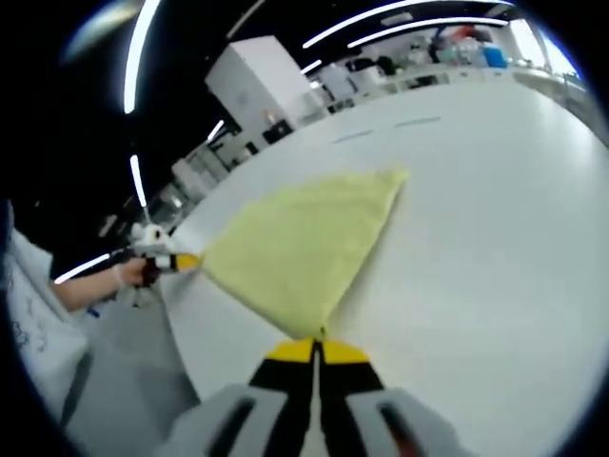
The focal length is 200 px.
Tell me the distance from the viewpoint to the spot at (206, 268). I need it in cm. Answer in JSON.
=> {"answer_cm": 35.8}
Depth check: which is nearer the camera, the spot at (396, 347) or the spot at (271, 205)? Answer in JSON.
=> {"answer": "spot at (396, 347)"}
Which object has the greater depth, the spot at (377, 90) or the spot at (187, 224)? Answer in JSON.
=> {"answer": "spot at (377, 90)"}
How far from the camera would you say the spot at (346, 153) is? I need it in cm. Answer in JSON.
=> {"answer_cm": 38.1}
